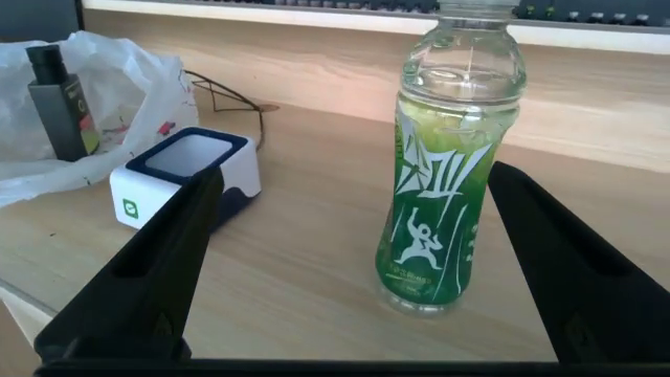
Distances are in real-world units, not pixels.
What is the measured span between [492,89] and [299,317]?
0.197 meters

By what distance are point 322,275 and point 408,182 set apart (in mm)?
129

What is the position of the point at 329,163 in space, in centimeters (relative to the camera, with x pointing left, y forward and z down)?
(0.6, 46.8, -3.2)

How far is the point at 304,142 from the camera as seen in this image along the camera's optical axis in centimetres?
52.5

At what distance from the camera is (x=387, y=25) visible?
1.431 feet

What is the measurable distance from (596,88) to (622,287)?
1.606ft

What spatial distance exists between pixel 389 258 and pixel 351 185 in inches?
7.56

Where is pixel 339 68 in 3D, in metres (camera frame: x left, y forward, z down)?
(-0.011, 0.607, -0.211)

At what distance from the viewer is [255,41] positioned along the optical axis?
653mm

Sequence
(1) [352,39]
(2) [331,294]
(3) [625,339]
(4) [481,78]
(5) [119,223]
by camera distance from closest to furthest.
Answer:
1. (3) [625,339]
2. (4) [481,78]
3. (2) [331,294]
4. (5) [119,223]
5. (1) [352,39]

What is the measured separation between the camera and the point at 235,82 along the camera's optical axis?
2.360ft

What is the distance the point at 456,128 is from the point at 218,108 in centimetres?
57.9

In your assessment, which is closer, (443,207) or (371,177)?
(443,207)

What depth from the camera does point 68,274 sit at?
0.291 metres

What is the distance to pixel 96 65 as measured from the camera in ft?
1.616

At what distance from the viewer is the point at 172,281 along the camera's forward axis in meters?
0.080

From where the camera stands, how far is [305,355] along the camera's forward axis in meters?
0.227

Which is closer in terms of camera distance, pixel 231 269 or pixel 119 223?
pixel 231 269

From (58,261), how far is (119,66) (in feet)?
1.078

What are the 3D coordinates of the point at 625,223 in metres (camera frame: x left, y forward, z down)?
(-0.310, 0.362, 0.038)

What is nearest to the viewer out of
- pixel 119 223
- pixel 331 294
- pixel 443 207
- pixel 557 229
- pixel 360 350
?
pixel 557 229

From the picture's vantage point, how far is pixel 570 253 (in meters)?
0.085

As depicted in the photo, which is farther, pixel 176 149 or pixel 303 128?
pixel 303 128
